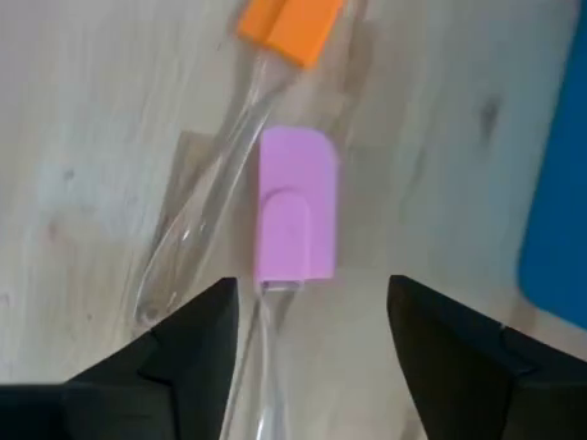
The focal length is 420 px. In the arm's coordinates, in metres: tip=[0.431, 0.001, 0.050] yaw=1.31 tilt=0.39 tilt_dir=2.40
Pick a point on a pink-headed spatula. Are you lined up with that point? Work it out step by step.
Pink-headed spatula: pixel (297, 219)
Spot straight below the gripper: (283, 273)
Gap right in the picture ≈ 0.006 m
Gap up in the picture ≈ 0.021 m
Picture right, in the arm's axes = (cos(yaw), sin(yaw)) = (cos(1.31), sin(1.31)) = (0.258, 0.966)
Picture up, in the arm's axes = (-sin(yaw), cos(yaw)) = (-0.966, 0.258)
Move = gap right × picture right + gap up × picture up = 0.006 × (0.258, 0.966) + 0.021 × (-0.966, 0.258) = (-0.019, 0.011) m
Target = tip + move = (0.431, 0.001) + (-0.019, 0.011) = (0.412, 0.012) m
Length of the move = √((-0.019)² + 0.011²) = 0.022 m
Lined up (within 0.02 m)? 0.022 ≥ 0.02, so no
